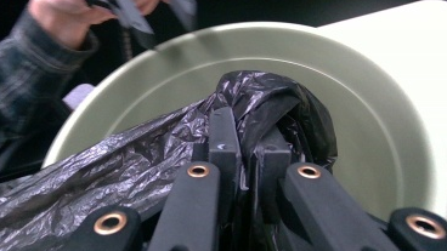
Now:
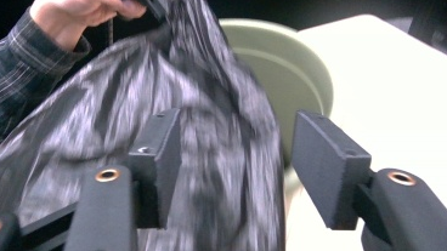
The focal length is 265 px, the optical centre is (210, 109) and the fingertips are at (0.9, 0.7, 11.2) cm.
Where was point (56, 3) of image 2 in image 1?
[49, 1]
